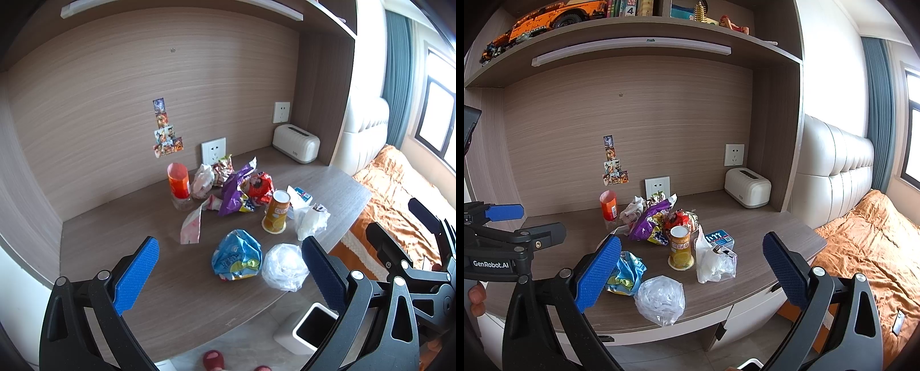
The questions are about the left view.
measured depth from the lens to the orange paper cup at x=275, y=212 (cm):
33.9
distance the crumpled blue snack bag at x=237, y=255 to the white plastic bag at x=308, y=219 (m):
0.172
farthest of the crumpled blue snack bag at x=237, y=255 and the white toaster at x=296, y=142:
white toaster
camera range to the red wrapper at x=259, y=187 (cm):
39.7
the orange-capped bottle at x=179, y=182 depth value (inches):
14.1
